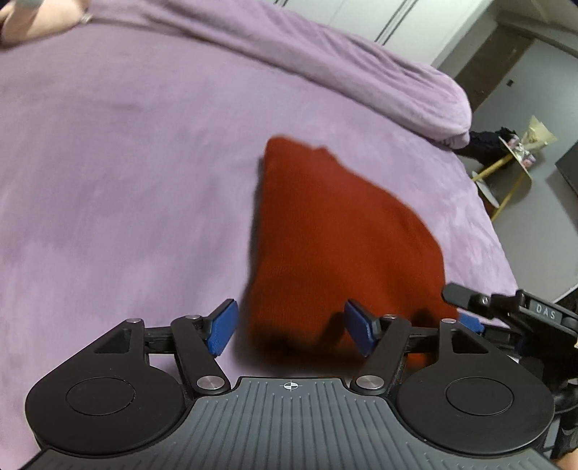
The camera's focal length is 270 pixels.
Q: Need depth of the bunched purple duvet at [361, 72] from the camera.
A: Approx. 649 millimeters.
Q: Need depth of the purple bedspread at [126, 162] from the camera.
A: Approx. 233 millimeters.
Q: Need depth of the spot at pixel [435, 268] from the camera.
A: Approx. 265 millimeters.
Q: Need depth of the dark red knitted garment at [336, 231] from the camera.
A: Approx. 216 millimeters.
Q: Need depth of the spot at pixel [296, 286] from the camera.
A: Approx. 175 millimeters.
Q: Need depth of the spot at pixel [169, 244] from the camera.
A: Approx. 207 millimeters.
